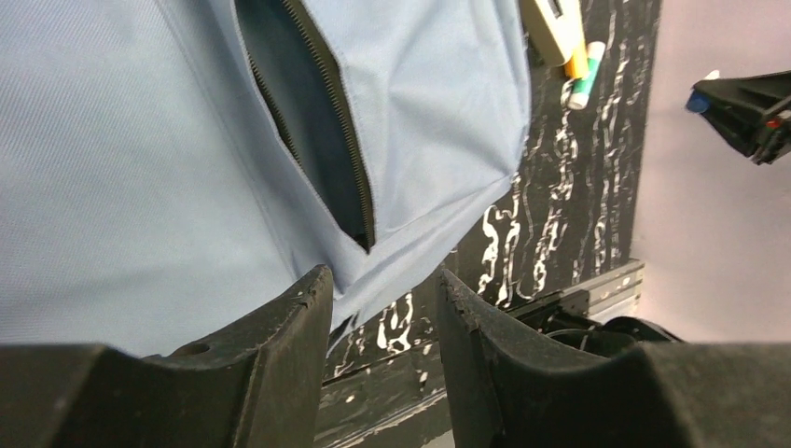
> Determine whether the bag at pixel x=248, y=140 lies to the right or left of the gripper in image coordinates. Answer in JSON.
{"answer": "left"}
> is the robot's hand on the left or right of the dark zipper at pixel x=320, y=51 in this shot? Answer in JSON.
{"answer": "right"}
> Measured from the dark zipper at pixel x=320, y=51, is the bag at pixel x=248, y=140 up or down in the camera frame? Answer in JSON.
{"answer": "down"}
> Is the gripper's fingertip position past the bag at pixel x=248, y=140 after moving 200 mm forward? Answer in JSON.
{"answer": true}
